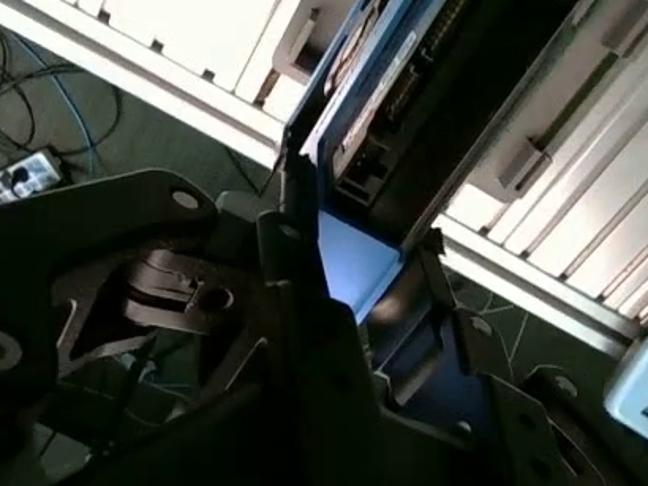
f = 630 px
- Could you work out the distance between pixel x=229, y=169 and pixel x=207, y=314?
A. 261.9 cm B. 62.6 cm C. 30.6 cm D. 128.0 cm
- D. 128.0 cm
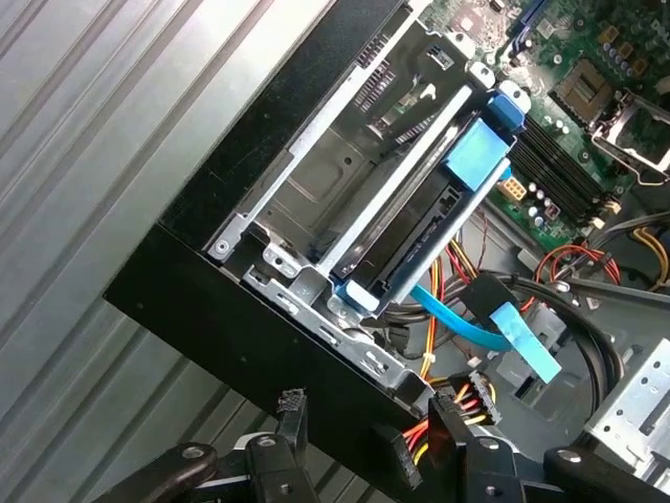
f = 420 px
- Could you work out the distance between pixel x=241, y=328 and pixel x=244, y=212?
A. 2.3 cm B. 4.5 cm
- B. 4.5 cm
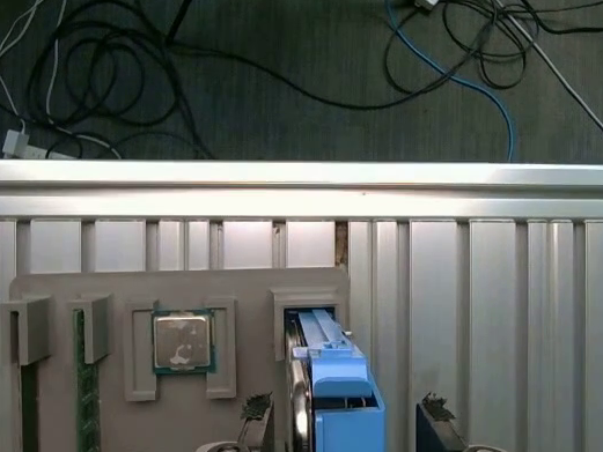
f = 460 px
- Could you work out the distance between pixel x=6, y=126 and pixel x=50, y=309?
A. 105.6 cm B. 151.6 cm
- A. 105.6 cm
